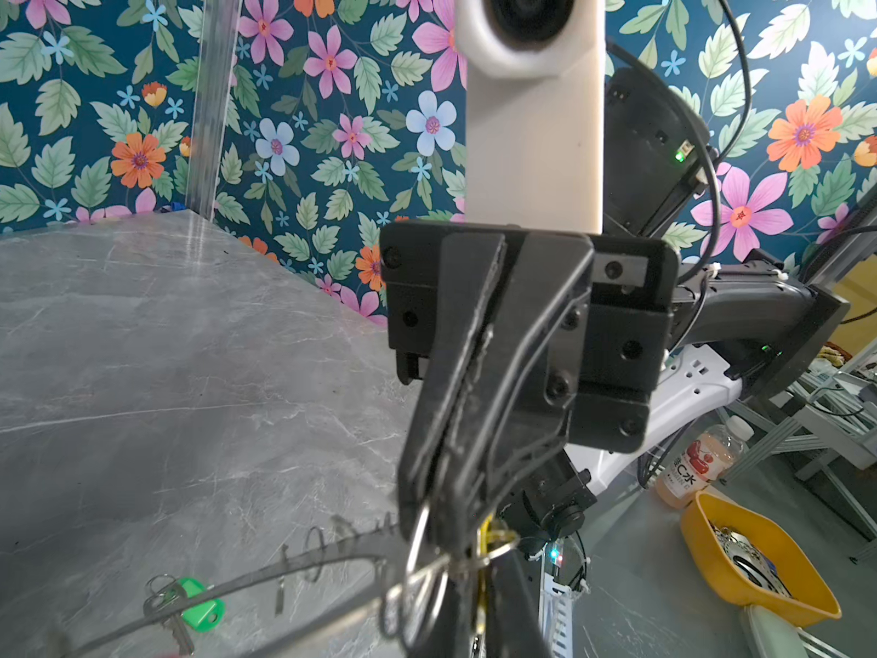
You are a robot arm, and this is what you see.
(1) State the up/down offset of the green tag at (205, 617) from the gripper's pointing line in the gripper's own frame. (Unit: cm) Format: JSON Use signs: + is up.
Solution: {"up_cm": -23.7}
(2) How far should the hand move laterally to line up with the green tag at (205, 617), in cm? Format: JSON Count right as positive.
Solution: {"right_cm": -22.0}
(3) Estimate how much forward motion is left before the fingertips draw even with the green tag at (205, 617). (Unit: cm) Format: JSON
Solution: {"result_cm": 11.0}
